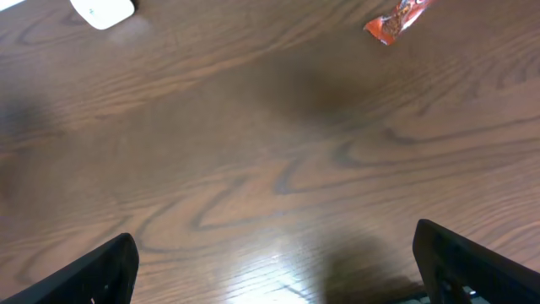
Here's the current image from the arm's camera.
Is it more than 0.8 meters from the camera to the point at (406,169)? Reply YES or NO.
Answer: NO
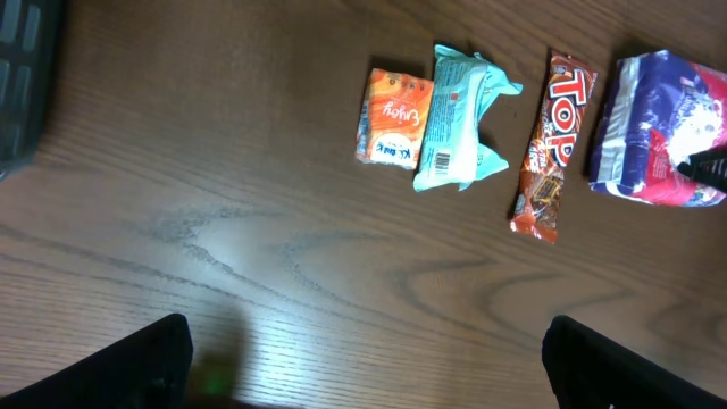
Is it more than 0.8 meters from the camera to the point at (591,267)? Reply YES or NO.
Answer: NO
